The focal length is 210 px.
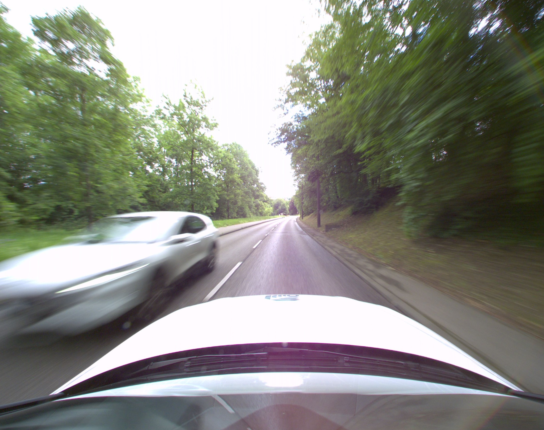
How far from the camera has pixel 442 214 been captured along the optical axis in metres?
6.56

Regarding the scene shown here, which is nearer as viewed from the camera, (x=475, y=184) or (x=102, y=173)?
(x=475, y=184)

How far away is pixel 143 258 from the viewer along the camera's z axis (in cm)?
359

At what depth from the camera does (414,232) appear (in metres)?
7.09

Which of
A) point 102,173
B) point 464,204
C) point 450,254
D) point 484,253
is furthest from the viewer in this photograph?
point 102,173

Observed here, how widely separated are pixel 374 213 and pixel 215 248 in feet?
32.1

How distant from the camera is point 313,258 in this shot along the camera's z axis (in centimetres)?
738

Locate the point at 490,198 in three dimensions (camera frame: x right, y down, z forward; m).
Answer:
(6.26, -0.45, 5.79)

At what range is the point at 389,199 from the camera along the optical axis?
1297 cm

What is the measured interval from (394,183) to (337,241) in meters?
4.63

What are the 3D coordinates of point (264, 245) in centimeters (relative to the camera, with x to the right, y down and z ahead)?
(-36, 153, 1054)

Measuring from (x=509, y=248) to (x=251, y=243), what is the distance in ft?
32.0

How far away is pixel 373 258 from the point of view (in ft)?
21.8

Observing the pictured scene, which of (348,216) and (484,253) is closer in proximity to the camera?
(484,253)

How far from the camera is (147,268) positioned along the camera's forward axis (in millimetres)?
3461

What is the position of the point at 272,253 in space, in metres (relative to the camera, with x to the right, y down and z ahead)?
(0.01, 1.54, 8.48)

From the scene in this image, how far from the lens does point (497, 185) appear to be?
613 cm

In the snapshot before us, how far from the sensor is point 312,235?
1423 centimetres

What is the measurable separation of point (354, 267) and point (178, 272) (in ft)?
14.4

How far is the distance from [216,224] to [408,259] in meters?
5.65

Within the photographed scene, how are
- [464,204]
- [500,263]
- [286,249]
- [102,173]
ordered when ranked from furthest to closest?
[102,173]
[286,249]
[464,204]
[500,263]

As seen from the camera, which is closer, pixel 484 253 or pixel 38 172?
pixel 484 253

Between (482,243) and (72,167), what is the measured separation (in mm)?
18700
